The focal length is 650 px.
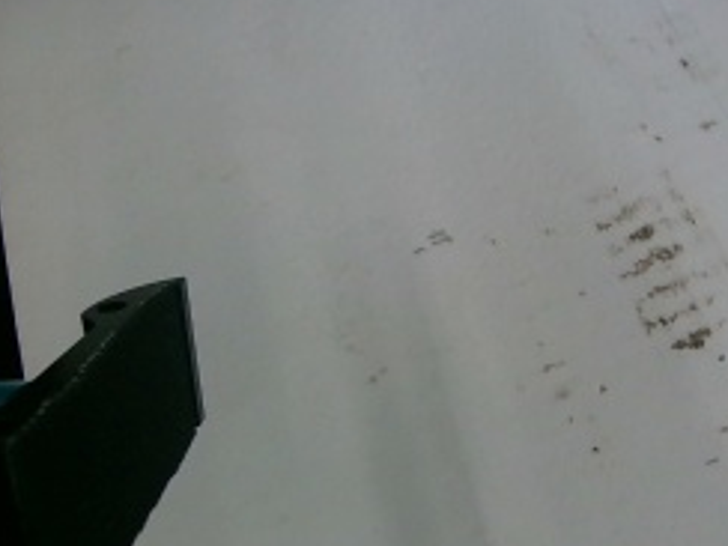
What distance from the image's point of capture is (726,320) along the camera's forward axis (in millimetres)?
235

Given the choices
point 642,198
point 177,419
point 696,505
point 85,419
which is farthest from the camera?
point 642,198

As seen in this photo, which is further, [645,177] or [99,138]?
[99,138]

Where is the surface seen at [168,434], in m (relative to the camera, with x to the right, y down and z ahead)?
(-0.026, 0.022, 0.092)

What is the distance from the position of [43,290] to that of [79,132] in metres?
0.069

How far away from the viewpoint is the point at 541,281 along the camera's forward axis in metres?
0.246

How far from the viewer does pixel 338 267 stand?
0.255 m

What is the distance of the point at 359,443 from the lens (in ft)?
0.763

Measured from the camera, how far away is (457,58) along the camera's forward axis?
0.281 metres

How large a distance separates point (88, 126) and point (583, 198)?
20.9 cm

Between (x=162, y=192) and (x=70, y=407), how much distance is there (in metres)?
0.211

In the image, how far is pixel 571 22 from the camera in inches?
11.15

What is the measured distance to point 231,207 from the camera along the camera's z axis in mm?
266

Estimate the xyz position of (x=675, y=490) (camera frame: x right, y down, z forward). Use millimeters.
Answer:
(109, 76, 218)

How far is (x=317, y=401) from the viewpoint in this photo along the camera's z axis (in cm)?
23.9

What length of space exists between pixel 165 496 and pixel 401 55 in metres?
0.200

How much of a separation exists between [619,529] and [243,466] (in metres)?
0.132

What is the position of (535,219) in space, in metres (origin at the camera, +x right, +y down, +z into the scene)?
(0.069, -0.021, 0.254)

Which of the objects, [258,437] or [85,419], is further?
[258,437]

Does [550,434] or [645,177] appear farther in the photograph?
[645,177]

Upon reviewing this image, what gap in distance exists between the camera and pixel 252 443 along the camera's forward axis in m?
0.236

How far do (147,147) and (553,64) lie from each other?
0.177 m

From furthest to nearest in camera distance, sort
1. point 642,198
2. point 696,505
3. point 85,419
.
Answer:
1. point 642,198
2. point 696,505
3. point 85,419
